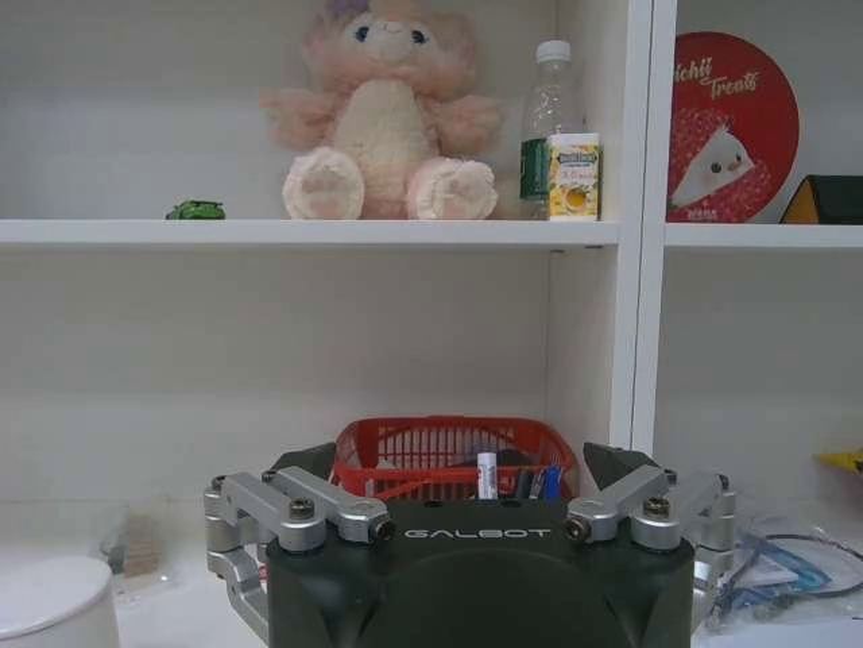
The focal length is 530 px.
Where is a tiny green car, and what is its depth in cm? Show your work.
Position in the image: (197, 211)
Endpoints: (170, 209), (224, 209)
Span in pixels = 224 - 170 = 54 px
True span ≈ 5.2 cm
Depth = focal length · true span / span in pixels = 530 · 5.2 / 54 = 51.0 cm
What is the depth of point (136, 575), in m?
0.522
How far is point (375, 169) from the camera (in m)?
0.521
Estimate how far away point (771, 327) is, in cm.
69.0
